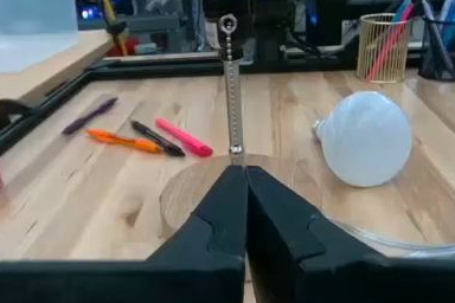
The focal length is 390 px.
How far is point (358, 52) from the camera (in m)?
0.690
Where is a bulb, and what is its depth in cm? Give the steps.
Pixel: (361, 133)
Edges: (332, 168), (401, 110)
Apparent span = √((401 − 332)² + (168 − 110)²) = 90 px
Real span ≈ 8.3 cm
Distance from the camera = focal length × real span ÷ apparent span = 390 × 8.3 ÷ 90 = 36.0 cm
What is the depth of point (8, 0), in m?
0.796
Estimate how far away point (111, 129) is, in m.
0.541
